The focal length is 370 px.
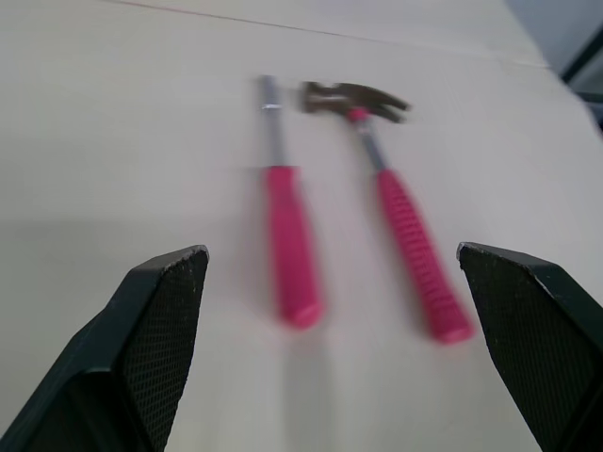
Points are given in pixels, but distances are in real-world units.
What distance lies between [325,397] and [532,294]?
108mm

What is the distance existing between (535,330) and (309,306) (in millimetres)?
100

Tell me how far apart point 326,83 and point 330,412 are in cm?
22.0

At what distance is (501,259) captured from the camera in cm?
8.1

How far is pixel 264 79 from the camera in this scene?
26.0 cm

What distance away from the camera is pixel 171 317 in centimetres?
7.5

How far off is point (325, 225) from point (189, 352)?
0.410 feet

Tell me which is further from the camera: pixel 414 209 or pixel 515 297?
pixel 414 209

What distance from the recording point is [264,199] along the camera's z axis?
201 millimetres

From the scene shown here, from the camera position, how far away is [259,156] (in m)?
0.22

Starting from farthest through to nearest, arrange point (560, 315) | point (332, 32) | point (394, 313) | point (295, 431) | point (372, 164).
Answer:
point (332, 32) → point (372, 164) → point (394, 313) → point (295, 431) → point (560, 315)

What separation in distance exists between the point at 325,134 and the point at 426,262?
0.11 m

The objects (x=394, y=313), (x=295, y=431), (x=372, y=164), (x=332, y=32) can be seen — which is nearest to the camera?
(x=295, y=431)

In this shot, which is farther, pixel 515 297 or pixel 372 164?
pixel 372 164

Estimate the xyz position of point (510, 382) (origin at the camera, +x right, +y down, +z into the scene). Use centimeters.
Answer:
(4.6, 3.4, 8.0)

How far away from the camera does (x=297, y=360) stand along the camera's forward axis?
16.0cm

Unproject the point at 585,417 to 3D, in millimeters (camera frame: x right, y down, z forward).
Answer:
(47, 31, 60)

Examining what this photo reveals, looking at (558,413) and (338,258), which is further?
(338,258)

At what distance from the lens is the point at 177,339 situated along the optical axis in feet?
0.25

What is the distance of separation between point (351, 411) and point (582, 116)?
35.1 centimetres

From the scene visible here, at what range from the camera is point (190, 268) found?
0.09 m

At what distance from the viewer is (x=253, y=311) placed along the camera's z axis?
167 mm

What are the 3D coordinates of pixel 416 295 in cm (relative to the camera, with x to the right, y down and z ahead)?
(5.9, 3.5, 18.7)
